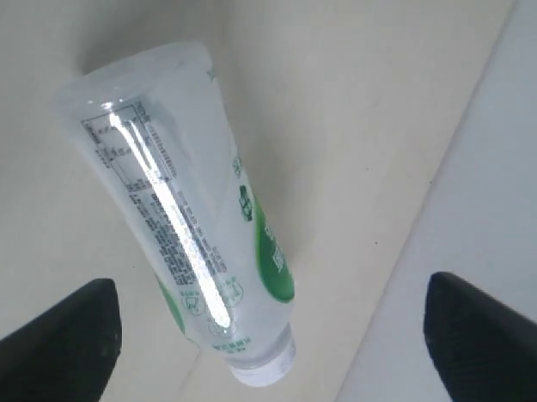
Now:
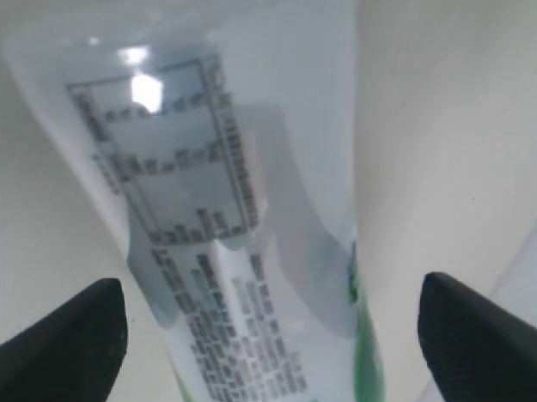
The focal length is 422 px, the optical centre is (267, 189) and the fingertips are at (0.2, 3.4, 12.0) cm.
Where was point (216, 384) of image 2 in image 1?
[177, 273]
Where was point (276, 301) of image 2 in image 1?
[197, 216]
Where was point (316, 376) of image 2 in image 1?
[231, 262]
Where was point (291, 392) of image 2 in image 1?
[218, 272]
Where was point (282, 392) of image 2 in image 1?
[213, 272]
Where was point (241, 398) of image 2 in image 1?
[192, 279]
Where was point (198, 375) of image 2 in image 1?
[167, 270]
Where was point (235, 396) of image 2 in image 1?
[188, 278]
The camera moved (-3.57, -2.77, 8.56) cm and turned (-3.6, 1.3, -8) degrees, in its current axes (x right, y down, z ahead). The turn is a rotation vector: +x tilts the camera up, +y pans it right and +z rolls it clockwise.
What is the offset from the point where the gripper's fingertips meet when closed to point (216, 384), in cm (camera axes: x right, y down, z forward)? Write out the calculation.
In image 1: (177, 273)
Lens distortion: small
Without the rotation = (177, 273) rotated by (3.6, -1.3, 8) degrees = (159, 232)
Parallax in y = 232 - 384 = -152 px
Pixels from centre = 232 - 189 = 43 px
Depth = (focal length × move down - pixels from centre × move ahead) / parallax = (422 × (-2.77) - 43 × 8.56) / (-152) = (-1168.94 - 368.08) / (-152) = -1537.02 / (-152) = 10.1 cm
Right of the camera = (x - centre x) × depth / focal length = (216 - 267) × 10.1 / 422 = -1.2 cm
Down from the camera = (y - centre y) × depth / focal length = (384 - 189) × 10.1 / 422 = 4.7 cm
Offset = (right, down, depth) - fingertips = (-1.2, 4.7, 10.1) - (0.2, 3.4, 12.0) = (-1.4, 1.3, -1.9) cm
Between the fingers? yes
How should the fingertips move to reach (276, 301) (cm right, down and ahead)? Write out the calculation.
In image 1: (197, 216)
Lens distortion: small
Without the rotation = (197, 216) rotated by (3.6, -1.3, 8) degrees = (186, 179)
Parallax in y = 179 - 301 = -122 px
Pixels from centre = 179 - 189 = -10 px
Depth = (focal length × move down - pixels from centre × move ahead) / parallax = (422 × (-2.77) - (-10) × 8.56) / (-122) = (-1168.94 - (-85.6)) / (-122) = -1083.34 / (-122) = 8.9 cm
Right of the camera = (x - centre x) × depth / focal length = (276 - 267) × 8.9 / 422 = 0.2 cm
Down from the camera = (y - centre y) × depth / focal length = (301 - 189) × 8.9 / 422 = 2.4 cm
Offset = (right, down, depth) - fingertips = (0.2, 2.4, 8.9) - (0.2, 3.4, 12.0) = (0.0, -1.0, -3.1) cm
Between the fingers? no
